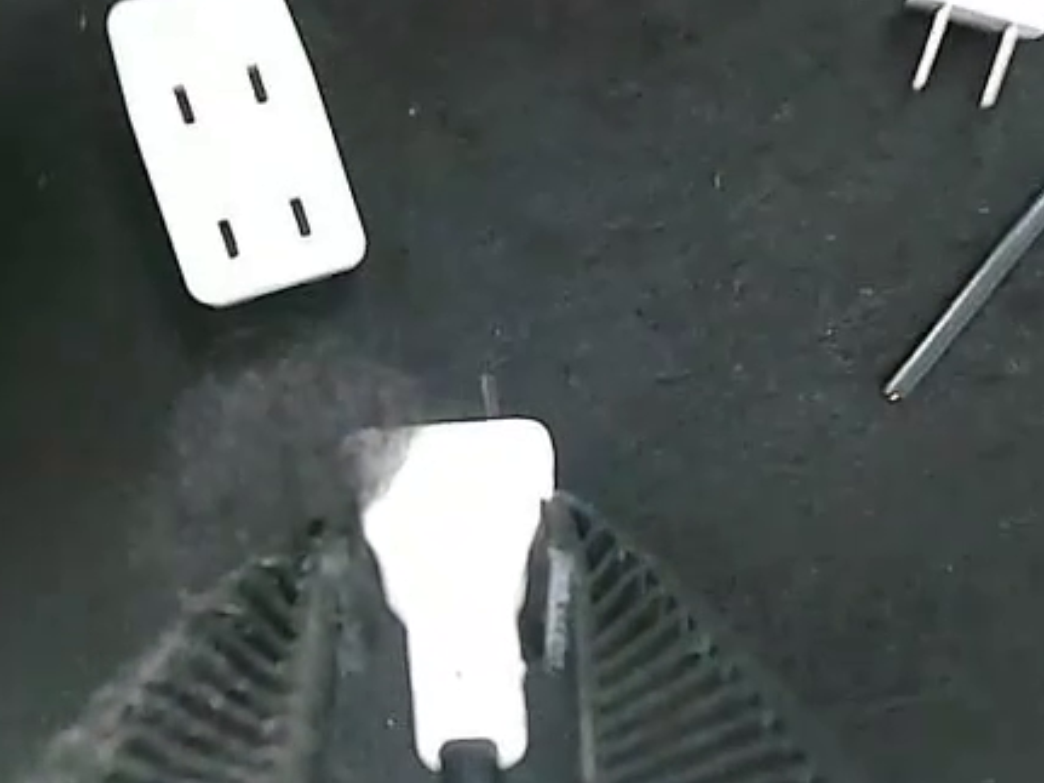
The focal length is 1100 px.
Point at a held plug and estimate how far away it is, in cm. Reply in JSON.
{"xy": [459, 512], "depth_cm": 12.0}
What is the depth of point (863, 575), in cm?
21.8
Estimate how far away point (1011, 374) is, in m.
0.22
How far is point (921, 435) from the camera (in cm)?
21.6
